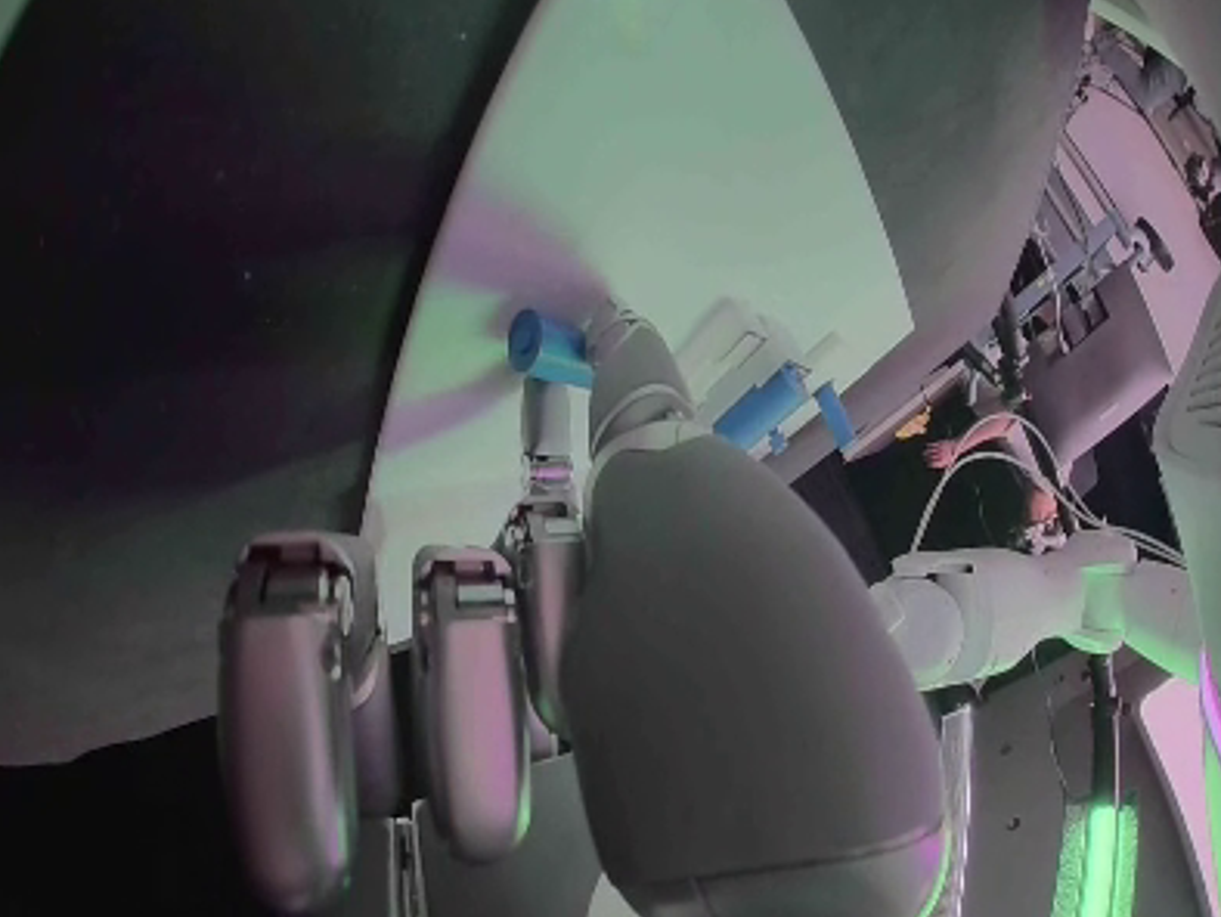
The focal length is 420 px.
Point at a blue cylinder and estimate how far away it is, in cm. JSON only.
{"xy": [540, 348], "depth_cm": 10.7}
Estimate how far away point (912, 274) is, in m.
0.218
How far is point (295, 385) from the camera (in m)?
0.086
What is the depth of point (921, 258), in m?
0.205
